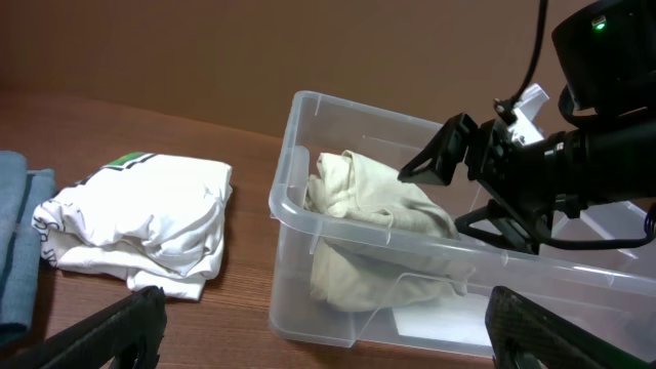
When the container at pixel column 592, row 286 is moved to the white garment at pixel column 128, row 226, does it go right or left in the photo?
left
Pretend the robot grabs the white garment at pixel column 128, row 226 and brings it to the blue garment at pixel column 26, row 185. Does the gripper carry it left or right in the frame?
left
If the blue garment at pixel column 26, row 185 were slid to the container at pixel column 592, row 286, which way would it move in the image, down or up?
down
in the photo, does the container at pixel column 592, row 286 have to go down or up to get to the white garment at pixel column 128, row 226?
up
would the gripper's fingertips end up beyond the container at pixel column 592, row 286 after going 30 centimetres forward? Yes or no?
yes
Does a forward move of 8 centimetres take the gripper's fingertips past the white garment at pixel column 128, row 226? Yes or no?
no
